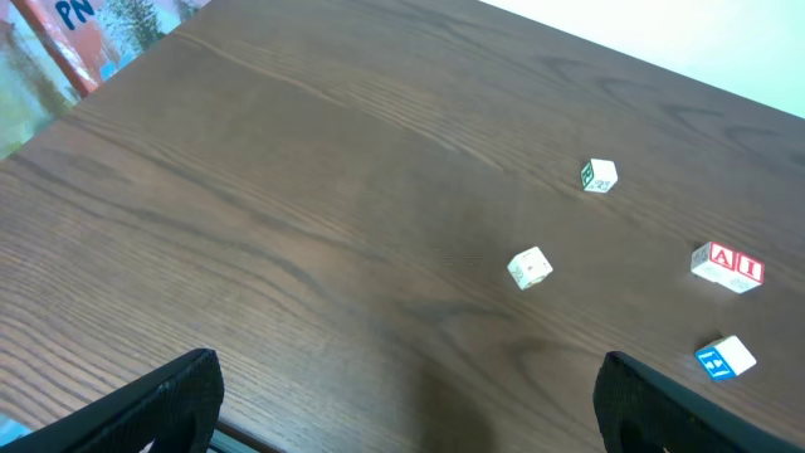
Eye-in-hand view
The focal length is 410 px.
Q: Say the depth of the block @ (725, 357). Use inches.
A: 15.6 inches
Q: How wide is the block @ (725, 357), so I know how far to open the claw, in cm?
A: 4.1 centimeters
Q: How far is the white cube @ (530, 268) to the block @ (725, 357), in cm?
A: 20.4 centimeters
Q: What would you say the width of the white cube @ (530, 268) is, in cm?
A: 3.8 centimeters
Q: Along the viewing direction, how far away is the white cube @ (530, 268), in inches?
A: 16.8 inches
